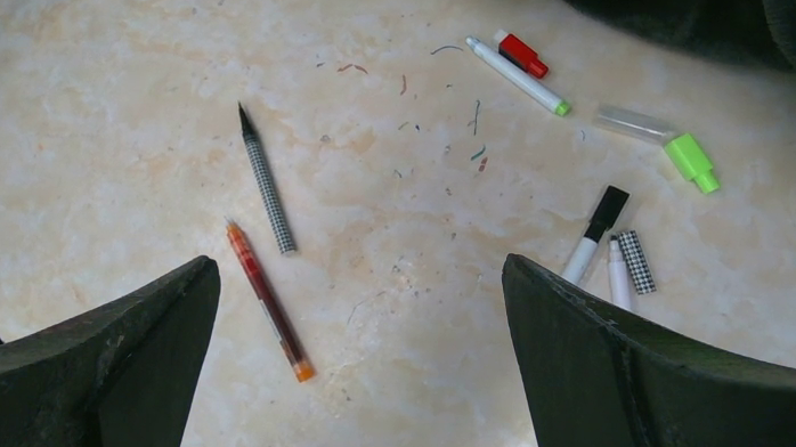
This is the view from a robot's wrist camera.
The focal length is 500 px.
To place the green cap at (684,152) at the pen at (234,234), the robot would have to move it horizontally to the left in the image.
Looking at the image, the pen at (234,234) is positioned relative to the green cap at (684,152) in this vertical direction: down.
